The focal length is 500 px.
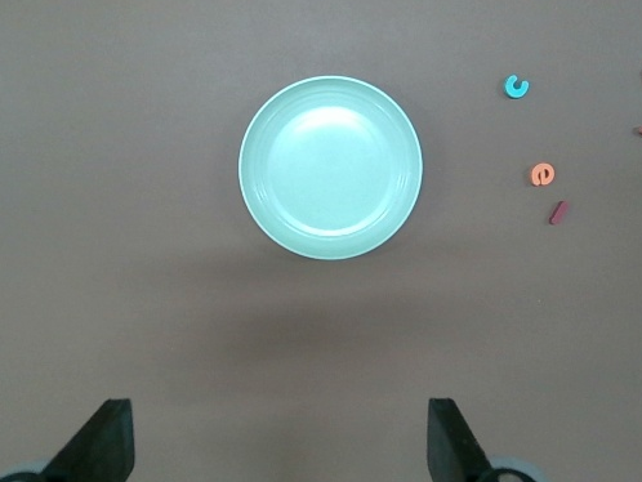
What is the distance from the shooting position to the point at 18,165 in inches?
21.67

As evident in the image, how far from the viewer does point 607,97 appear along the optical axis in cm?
54.7

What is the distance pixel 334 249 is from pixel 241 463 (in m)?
0.298

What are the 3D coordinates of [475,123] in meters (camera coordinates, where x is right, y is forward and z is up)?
(0.170, 0.550, 0.131)

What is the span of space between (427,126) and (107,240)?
0.384 meters

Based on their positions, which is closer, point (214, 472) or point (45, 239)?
point (45, 239)

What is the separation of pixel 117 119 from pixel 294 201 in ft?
0.707

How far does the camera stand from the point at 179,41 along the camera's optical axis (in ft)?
1.729

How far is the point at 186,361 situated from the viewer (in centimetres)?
59.9

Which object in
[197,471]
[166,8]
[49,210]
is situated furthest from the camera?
[197,471]

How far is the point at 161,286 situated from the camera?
1.904 feet

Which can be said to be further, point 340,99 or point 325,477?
point 325,477

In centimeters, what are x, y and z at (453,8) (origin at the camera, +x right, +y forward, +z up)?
(14.2, 52.5, 25.0)

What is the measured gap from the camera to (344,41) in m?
0.530

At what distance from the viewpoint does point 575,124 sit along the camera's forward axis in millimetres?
552

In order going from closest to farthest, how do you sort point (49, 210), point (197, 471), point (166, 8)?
point (166, 8) → point (49, 210) → point (197, 471)

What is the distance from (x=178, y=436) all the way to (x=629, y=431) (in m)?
0.555

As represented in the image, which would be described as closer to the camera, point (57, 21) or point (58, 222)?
point (57, 21)

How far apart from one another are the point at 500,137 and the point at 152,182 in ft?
1.288

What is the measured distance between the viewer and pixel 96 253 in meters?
0.571

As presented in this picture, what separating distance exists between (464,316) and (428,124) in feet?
0.746

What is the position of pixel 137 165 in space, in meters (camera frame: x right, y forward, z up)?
(-0.206, 0.553, 0.085)

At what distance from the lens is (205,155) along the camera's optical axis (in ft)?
1.810
